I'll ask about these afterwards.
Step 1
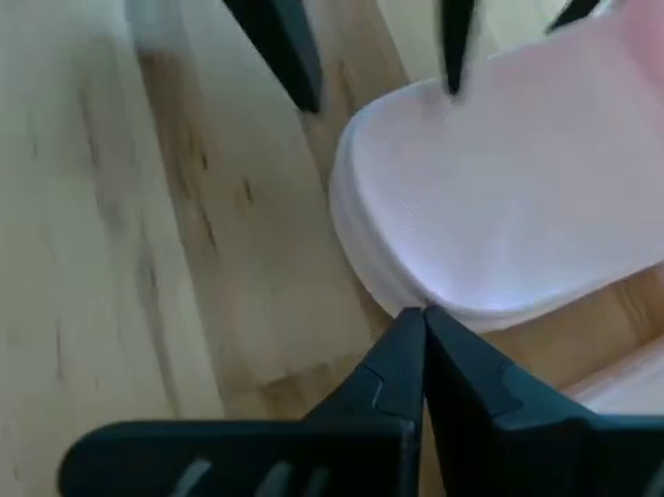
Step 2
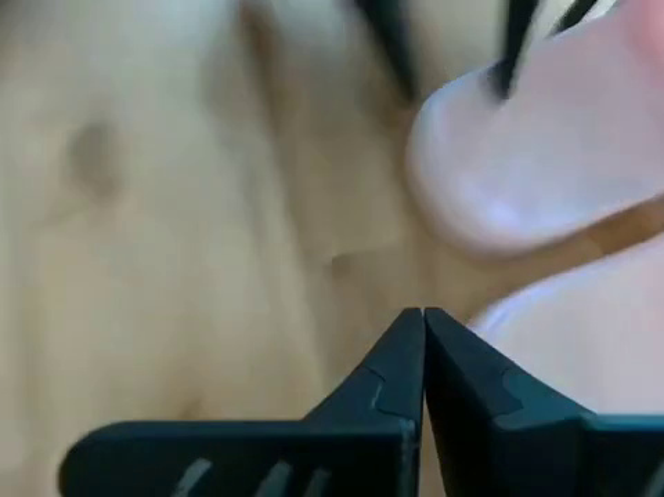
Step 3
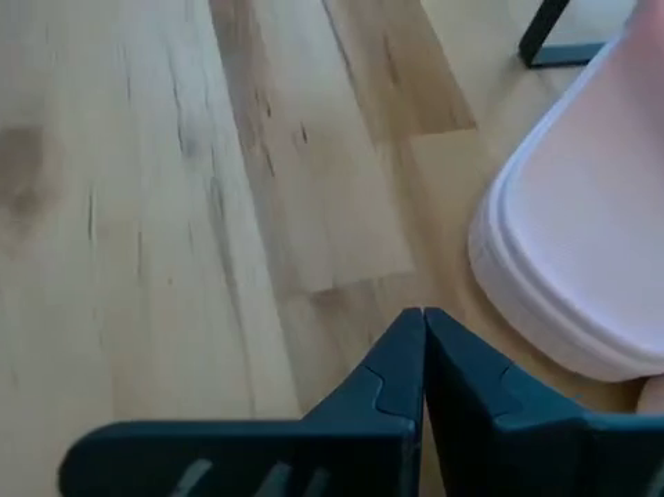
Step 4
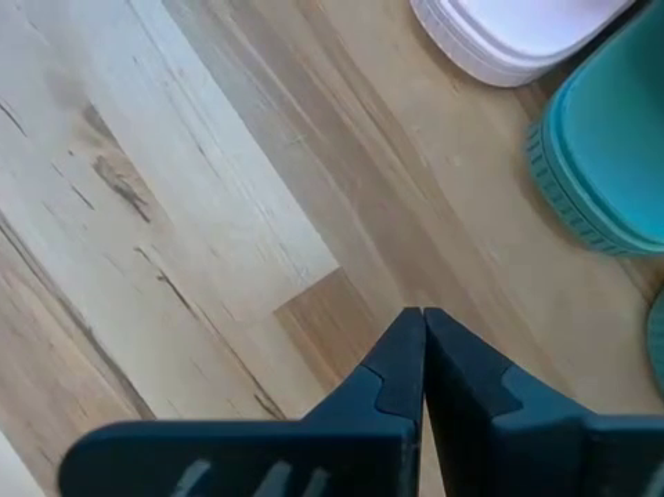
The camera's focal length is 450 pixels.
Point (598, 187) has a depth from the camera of 5.9 in.
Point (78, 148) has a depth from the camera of 7.1 in.
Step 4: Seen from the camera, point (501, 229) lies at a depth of 7.0 in.
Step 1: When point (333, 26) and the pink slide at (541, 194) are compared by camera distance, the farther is point (333, 26).
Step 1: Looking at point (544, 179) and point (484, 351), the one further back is point (544, 179).
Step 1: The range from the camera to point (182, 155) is 5.6 in.
